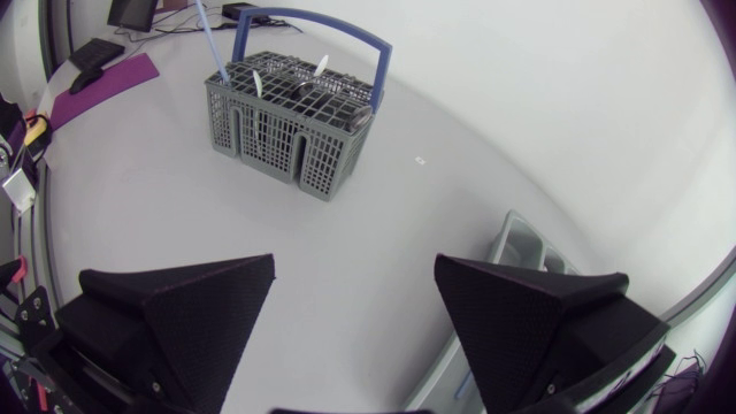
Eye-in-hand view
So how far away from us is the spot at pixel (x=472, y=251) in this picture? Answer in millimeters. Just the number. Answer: 374
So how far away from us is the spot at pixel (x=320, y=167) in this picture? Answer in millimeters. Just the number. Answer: 319
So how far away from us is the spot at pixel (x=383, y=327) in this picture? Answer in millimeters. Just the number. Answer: 266
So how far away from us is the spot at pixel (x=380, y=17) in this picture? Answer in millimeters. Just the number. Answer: 649
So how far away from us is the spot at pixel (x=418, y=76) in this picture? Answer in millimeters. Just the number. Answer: 681
